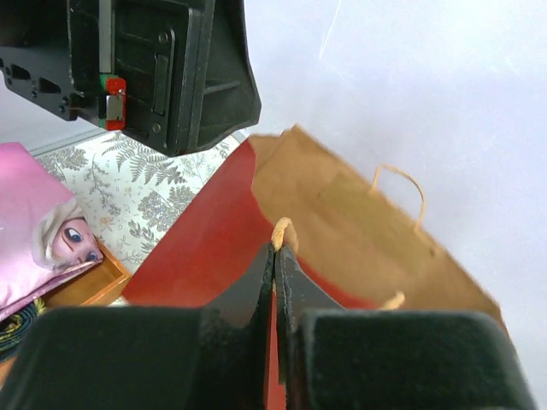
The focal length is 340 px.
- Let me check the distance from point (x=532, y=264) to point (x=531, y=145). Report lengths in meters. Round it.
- 0.18 meters.
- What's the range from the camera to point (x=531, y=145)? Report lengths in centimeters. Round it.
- 41 centimeters.
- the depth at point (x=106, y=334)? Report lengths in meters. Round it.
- 0.03 meters.
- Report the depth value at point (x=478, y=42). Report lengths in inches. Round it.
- 16 inches.
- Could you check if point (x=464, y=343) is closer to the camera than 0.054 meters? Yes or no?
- Yes.
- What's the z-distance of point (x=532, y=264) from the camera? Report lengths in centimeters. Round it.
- 48 centimeters.
